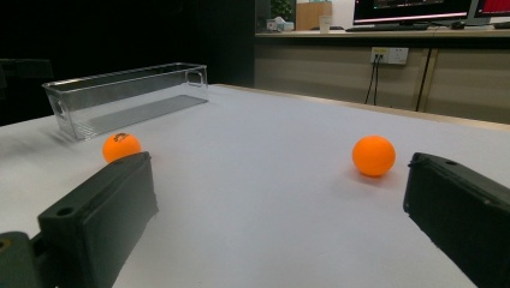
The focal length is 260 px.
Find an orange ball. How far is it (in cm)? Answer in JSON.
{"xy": [374, 155], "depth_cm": 24.6}
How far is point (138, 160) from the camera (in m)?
0.081
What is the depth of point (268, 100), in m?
0.533
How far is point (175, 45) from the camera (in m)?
1.000
